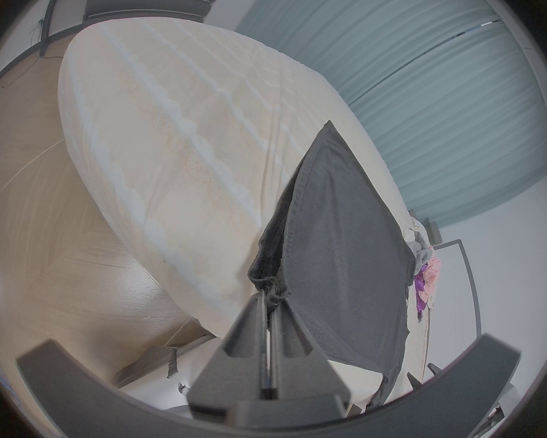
- What is the distance between the camera and the spot at pixel 350,95? Roughly is fine.
- roughly 115 cm
- Which is nearer to us in this shot, the spot at pixel 166,210 or the spot at pixel 403,133?
- the spot at pixel 166,210
- How far off is the spot at pixel 141,287 from whoever took this picture? Roughly is fine.
- roughly 35 cm
